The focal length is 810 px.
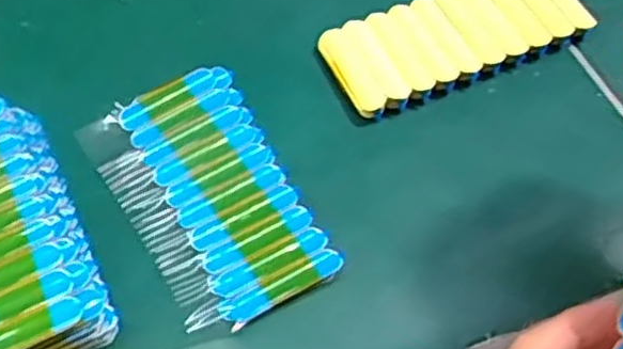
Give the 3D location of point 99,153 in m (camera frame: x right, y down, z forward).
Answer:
(-0.122, -0.012, 0.458)

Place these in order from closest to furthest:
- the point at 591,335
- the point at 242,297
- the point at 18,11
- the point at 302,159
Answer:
the point at 591,335 → the point at 242,297 → the point at 302,159 → the point at 18,11

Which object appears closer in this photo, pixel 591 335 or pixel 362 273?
pixel 591 335

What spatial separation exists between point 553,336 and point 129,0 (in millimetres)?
347

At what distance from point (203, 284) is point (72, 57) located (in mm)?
187

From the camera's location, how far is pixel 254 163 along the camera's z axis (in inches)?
17.87

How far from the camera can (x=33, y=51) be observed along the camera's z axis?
50.9 cm

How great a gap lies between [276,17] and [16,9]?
17.7cm

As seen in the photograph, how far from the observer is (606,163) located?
45.2cm

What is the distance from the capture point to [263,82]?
0.486 m

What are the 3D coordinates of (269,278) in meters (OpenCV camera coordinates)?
(-0.022, 0.053, 0.416)

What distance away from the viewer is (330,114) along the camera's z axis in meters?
0.473

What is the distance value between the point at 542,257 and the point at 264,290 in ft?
0.480

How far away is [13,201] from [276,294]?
0.142m

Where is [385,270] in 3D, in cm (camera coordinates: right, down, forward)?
(3.8, 5.0, 42.7)

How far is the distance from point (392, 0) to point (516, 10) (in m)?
0.075

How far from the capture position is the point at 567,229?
0.437 metres

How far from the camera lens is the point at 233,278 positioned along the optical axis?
418mm

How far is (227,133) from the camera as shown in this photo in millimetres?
462

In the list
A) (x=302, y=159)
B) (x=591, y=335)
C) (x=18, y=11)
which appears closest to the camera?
(x=591, y=335)

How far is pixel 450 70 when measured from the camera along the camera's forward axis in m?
0.472

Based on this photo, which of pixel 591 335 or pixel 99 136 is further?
pixel 99 136
